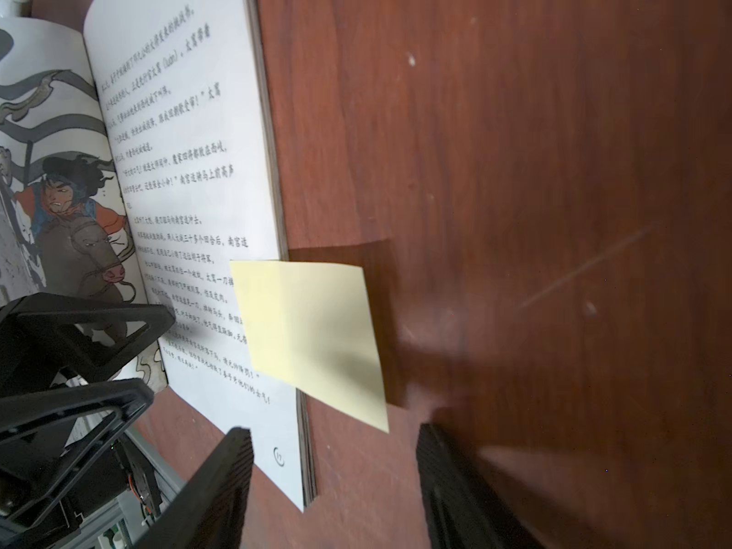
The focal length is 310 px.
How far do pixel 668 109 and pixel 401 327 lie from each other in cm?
6.8

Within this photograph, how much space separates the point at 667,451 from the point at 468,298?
0.04m

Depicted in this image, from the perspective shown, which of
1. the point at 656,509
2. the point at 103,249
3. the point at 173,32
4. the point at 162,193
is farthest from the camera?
the point at 103,249

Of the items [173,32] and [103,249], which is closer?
[173,32]

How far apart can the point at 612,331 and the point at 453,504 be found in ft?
0.16

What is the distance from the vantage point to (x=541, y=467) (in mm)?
81

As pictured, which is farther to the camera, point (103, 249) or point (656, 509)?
point (103, 249)

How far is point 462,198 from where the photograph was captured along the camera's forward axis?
7.4 cm

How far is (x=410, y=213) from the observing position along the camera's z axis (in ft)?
0.27

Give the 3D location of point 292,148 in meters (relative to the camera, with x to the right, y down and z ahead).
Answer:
(-0.025, -0.039, 0.099)

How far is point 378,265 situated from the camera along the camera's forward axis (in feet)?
0.30

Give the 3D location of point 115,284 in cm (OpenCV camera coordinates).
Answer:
(-17.4, 0.7, 19.8)

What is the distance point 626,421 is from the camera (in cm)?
6.8

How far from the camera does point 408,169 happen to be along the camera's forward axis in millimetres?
80

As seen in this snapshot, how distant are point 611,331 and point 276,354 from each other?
0.11 metres

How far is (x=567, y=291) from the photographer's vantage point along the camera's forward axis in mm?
68

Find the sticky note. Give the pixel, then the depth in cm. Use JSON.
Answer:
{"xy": [312, 332], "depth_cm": 11.5}

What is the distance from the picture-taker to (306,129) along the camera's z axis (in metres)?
0.10
